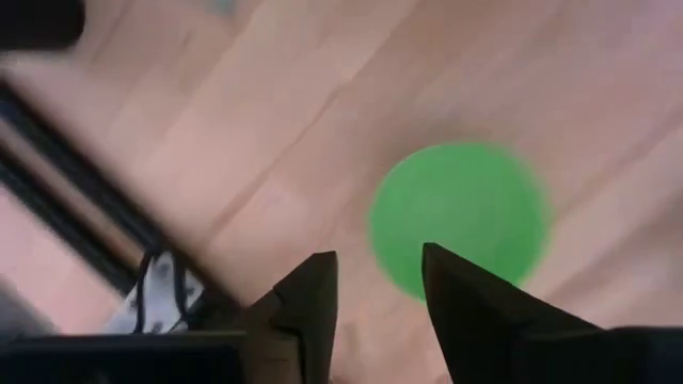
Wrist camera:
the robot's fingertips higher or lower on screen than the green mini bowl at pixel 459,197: lower
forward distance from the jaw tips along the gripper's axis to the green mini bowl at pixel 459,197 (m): 0.166
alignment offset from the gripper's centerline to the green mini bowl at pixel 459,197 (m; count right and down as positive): +0.082, +0.042
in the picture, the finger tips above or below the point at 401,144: below
